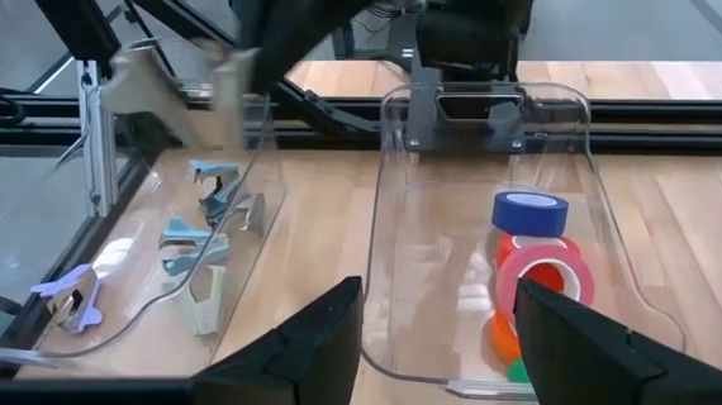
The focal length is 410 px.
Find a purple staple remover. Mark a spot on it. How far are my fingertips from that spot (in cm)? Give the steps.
Where the fingertips would meet: pixel (443, 296), depth ≈ 10.9 cm
Purple staple remover: pixel (71, 291), depth ≈ 32.2 cm
Forward = object depth − fingertip depth = 32.2 − 10.9 = 21.3 cm
Right of the fingertips ≈ -27.3 cm
Down from the fingertips ≈ 3.3 cm
Distance = √(forward² + right² + down²) = √(21.3² + (-27.3)² + 3.3²) = 34.8 cm
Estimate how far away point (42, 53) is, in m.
2.327
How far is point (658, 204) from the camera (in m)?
0.398
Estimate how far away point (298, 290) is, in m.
0.351
